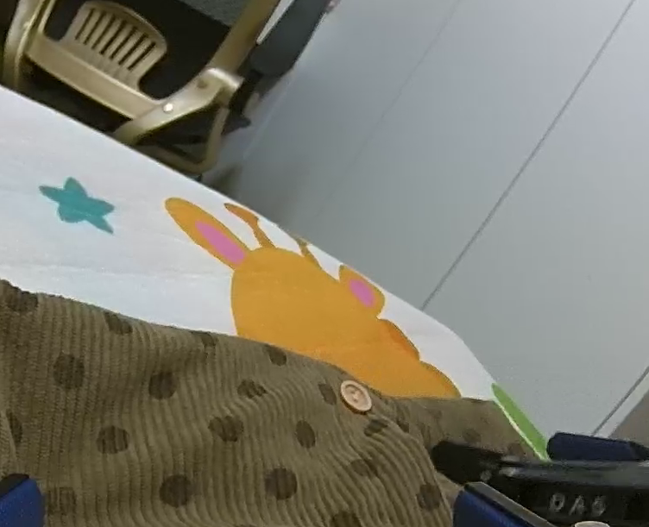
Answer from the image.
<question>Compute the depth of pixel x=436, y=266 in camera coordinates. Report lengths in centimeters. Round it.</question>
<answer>108</answer>
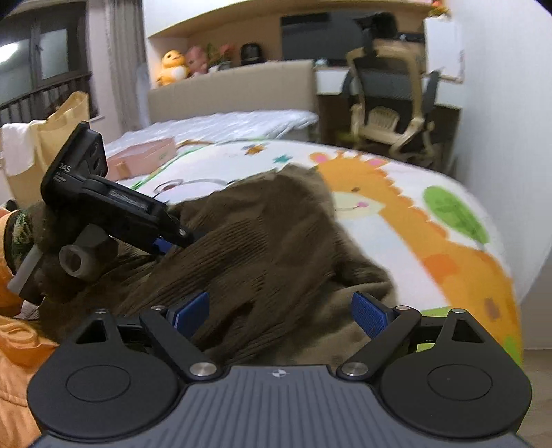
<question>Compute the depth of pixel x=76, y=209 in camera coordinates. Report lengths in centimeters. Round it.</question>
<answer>18</answer>
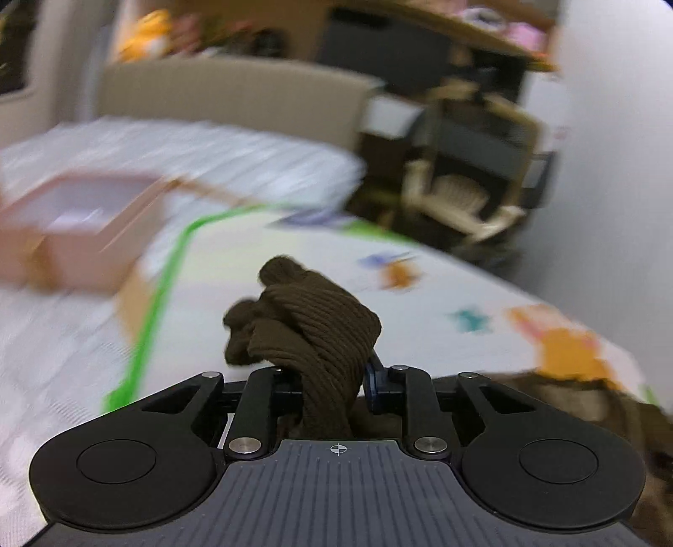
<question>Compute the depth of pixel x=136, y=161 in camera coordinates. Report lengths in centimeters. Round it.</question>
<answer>56</answer>
